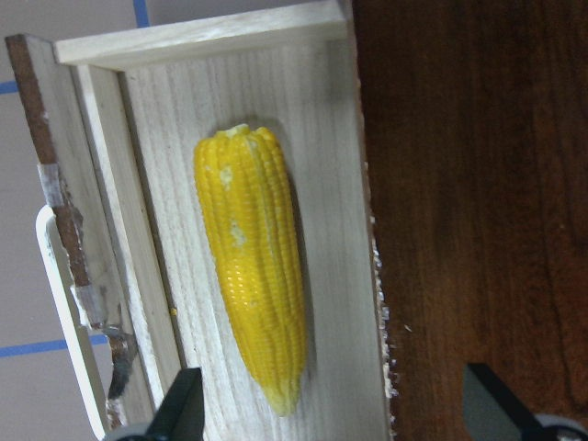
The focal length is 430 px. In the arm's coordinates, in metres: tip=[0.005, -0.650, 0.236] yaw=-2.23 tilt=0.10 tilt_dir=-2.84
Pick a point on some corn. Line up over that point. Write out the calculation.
Corn: at (253, 294)
Where the gripper would land: (304, 291)
Gap right in the picture ≈ -0.031 m
Gap up in the picture ≈ 0.005 m
Picture right, in the arm's axes = (cos(yaw), sin(yaw)) = (cos(-2.23), sin(-2.23)) = (-0.612, -0.790)
Picture up, in the arm's axes = (-sin(yaw), cos(yaw)) = (0.790, -0.612)
Move = gap right × picture right + gap up × picture up = -0.031 × (-0.612, -0.790) + 0.005 × (0.790, -0.612) = (0.023, 0.021) m
New position = tip + move = (0.005, -0.650) + (0.023, 0.021) = (0.028, -0.629) m
Length of the move = √(0.023² + 0.021²) = 0.031 m
Lined up before the move (within 0.02 m)? 0.031 ≥ 0.02, so no
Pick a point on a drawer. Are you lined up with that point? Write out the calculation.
Drawer: at (165, 184)
Where the gripper would land: (304, 291)
Gap right in the picture ≈ -0.083 m
Gap up in the picture ≈ 0.063 m
Picture right, in the arm's axes = (cos(yaw), sin(yaw)) = (cos(-2.23), sin(-2.23)) = (-0.612, -0.790)
Picture up, in the arm's axes = (-sin(yaw), cos(yaw)) = (0.790, -0.612)
Move = gap right × picture right + gap up × picture up = -0.083 × (-0.612, -0.790) + 0.063 × (0.790, -0.612) = (0.101, 0.027) m
New position = tip + move = (0.005, -0.650) + (0.101, 0.027) = (0.106, -0.623) m
Length of the move = √(0.101² + 0.027²) = 0.105 m
Lined up (within 0.02 m)? 0.105 ≥ 0.02, so no
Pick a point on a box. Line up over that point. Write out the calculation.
Box: at (478, 184)
Where the gripper would land: (304, 291)
Gap right in the picture ≈ 0.071 m
Gap up in the picture ≈ 0.067 m
Picture right, in the arm's axes = (cos(yaw), sin(yaw)) = (cos(-2.23), sin(-2.23)) = (-0.612, -0.790)
Picture up, in the arm's axes = (-sin(yaw), cos(yaw)) = (0.790, -0.612)
Move = gap right × picture right + gap up × picture up = 0.071 × (-0.612, -0.790) + 0.067 × (0.790, -0.612) = (0.009, -0.097) m
New position = tip + move = (0.005, -0.650) + (0.009, -0.097) = (0.014, -0.747) m
Length of the move = √(0.009² + (-0.097)²) = 0.097 m
Lined up before the move (within 0.02 m)? 0.097 ≥ 0.02, so no
